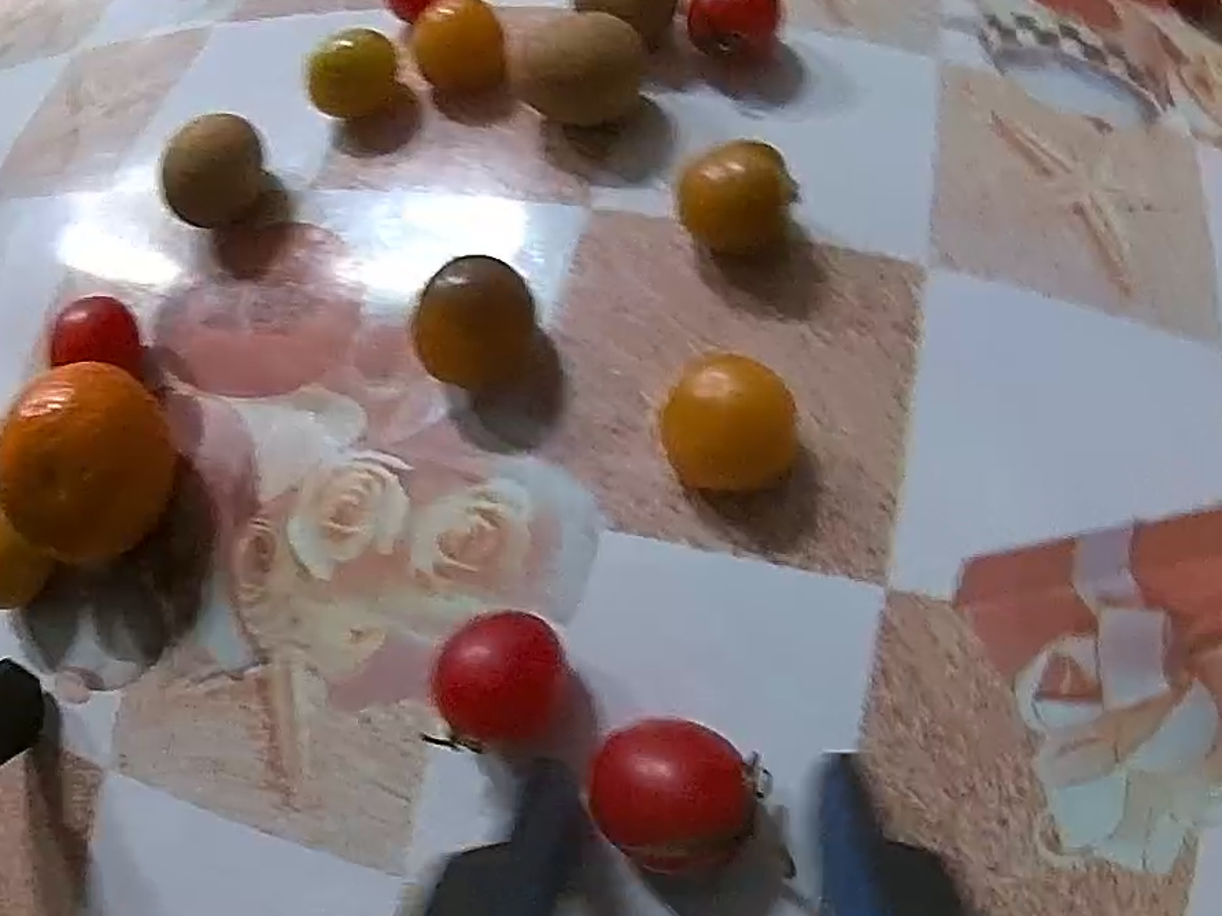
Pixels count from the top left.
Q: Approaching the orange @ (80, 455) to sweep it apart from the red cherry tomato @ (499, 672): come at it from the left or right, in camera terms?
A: right
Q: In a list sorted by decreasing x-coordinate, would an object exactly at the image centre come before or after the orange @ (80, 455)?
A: before
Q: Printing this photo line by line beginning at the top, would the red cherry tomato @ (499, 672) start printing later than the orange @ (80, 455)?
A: yes
